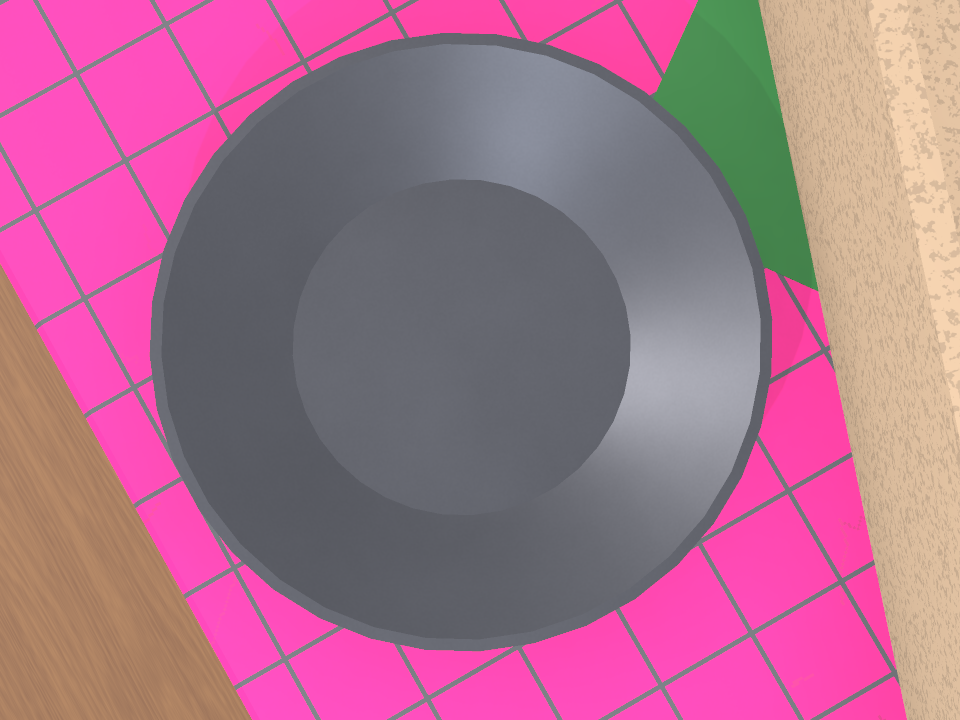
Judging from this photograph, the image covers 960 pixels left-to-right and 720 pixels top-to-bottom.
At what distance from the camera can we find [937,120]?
1.843 feet

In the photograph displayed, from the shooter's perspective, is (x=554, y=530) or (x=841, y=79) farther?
(x=554, y=530)

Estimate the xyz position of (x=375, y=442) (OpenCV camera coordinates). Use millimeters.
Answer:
(-27, 22, 551)

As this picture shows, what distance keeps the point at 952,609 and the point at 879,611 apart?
80mm

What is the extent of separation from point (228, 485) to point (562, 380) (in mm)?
92

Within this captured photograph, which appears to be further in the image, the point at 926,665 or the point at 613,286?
the point at 613,286

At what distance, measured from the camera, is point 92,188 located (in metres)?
0.562

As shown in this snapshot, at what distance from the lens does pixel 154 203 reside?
1.843 ft

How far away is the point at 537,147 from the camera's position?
21.80 inches

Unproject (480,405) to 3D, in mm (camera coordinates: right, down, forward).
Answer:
(0, 12, 552)

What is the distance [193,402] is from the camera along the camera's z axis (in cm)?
53.7

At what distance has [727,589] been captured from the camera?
21.71 inches

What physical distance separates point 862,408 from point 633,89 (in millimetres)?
101

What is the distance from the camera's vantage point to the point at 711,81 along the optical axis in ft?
1.854

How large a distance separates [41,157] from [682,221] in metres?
0.172

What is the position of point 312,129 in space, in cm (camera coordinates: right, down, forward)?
(-4.4, -6.0, 54.6)

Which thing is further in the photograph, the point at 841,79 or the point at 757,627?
the point at 757,627

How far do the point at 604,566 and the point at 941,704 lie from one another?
0.090 metres

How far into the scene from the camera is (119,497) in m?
1.290

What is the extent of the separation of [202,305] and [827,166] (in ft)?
0.534

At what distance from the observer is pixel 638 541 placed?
53.4 cm
